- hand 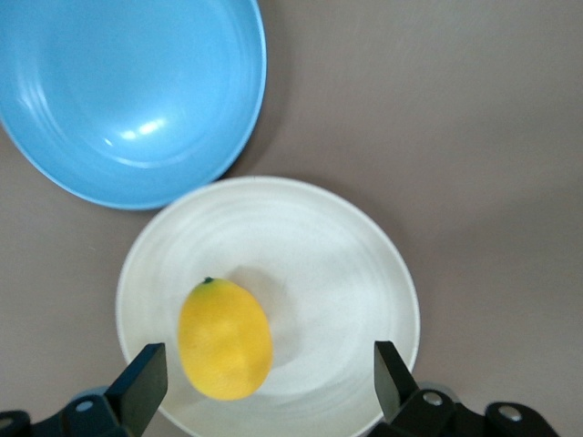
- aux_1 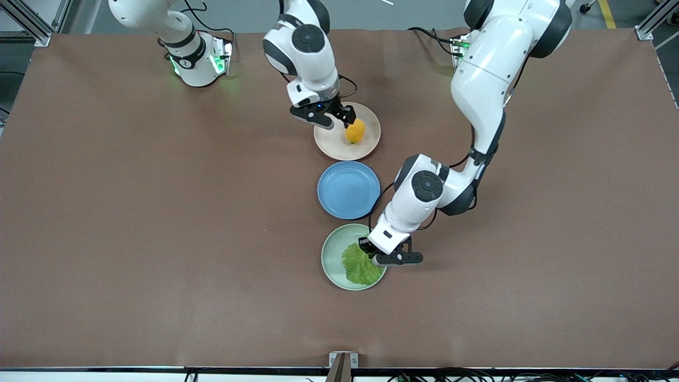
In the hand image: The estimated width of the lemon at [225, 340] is 6 cm.
